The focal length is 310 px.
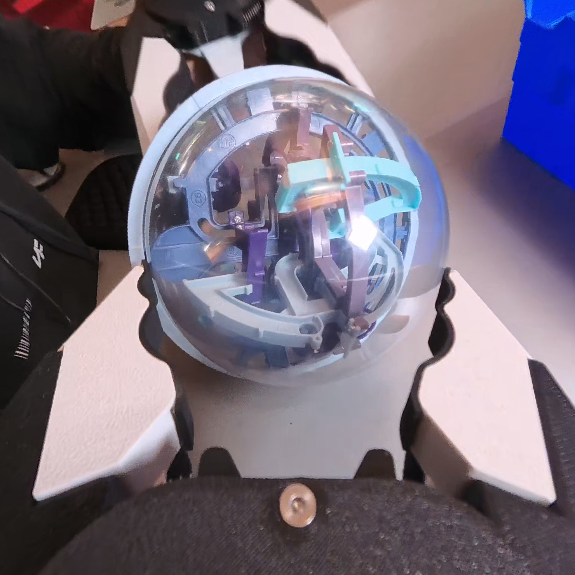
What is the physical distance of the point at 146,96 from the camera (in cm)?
19.0

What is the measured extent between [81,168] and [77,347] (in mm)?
453

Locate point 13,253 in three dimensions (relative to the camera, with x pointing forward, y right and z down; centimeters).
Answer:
(25.0, -21.0, -2.7)

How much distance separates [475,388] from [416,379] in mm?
13

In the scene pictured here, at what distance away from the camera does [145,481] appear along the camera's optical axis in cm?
6.5

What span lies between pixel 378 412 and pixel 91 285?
29.0cm

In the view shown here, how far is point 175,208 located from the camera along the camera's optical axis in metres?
0.12

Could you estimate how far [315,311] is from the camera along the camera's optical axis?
0.12 metres

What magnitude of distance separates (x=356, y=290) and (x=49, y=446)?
9.1cm

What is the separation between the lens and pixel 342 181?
0.11m

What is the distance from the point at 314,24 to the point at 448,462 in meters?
0.24

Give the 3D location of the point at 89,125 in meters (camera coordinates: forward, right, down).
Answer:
(0.392, -0.242, -0.199)

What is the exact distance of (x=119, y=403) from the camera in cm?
7.1

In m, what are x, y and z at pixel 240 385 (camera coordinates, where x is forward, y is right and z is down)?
(0.236, -0.035, 0.073)

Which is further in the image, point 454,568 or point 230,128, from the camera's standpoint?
point 230,128

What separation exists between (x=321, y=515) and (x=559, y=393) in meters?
0.06

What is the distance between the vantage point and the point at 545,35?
18.5cm

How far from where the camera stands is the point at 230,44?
0.22m

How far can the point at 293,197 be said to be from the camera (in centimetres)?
11.0
